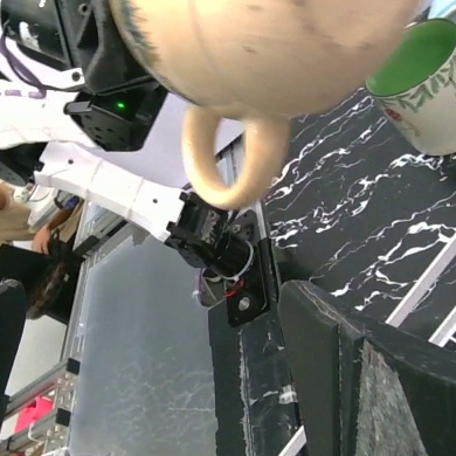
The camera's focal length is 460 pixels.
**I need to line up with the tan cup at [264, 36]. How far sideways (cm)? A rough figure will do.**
right 3

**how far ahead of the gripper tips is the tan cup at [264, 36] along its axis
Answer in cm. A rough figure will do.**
4

